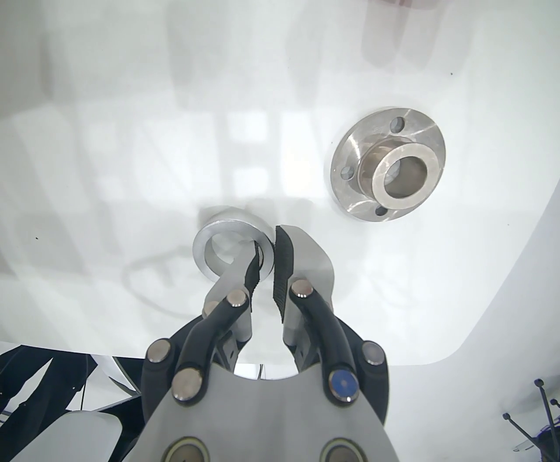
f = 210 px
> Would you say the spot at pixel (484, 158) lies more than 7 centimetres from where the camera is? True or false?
true
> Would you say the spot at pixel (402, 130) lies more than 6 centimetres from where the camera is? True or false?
true
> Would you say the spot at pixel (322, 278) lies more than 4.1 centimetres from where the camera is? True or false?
true
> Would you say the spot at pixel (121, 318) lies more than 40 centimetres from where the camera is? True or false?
false
